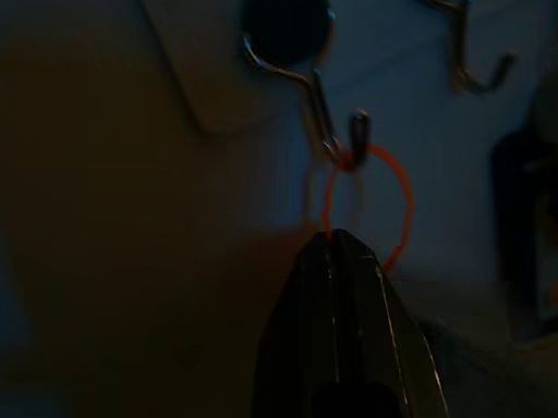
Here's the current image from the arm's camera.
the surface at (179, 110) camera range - 96 mm
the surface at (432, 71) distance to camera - 108 mm
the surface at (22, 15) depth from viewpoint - 83 mm
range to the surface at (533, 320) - 153 mm
